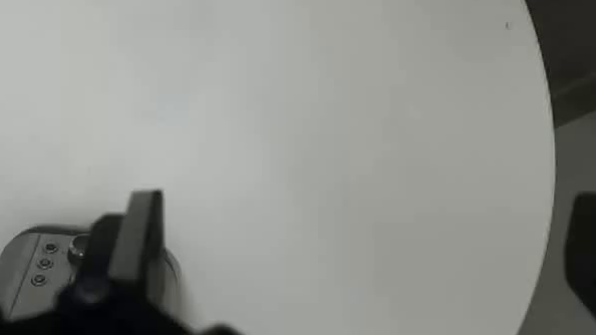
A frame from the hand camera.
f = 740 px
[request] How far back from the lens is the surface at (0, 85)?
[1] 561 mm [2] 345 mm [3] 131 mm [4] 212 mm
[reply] 1
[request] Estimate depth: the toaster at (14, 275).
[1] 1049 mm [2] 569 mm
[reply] 2
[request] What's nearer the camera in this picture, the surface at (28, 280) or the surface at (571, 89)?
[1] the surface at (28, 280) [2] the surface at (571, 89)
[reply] 1
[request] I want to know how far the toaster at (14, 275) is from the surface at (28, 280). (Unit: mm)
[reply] 18 mm
